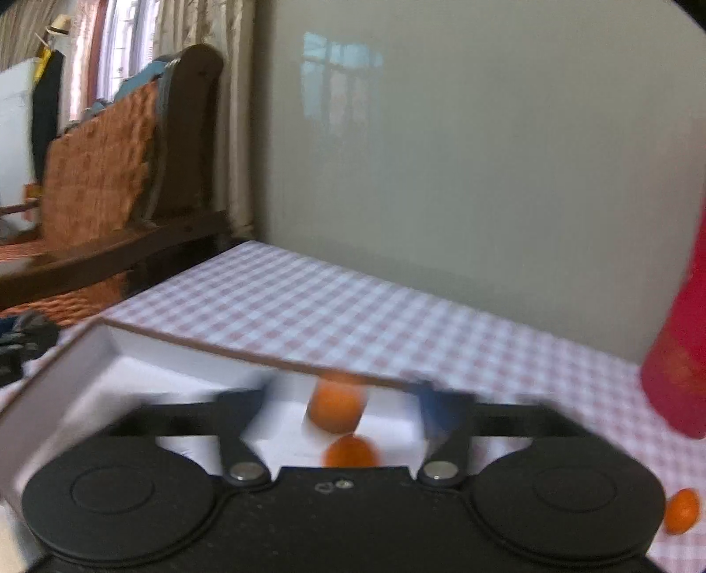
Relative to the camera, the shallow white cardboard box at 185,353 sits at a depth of 0.26 metres.
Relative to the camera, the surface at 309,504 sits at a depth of 0.05 metres.
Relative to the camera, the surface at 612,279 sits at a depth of 0.33 metres.
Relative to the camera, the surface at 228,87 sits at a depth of 0.49 metres.
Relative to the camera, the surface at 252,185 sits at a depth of 0.62 metres.
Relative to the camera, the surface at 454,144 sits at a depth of 0.39 metres.
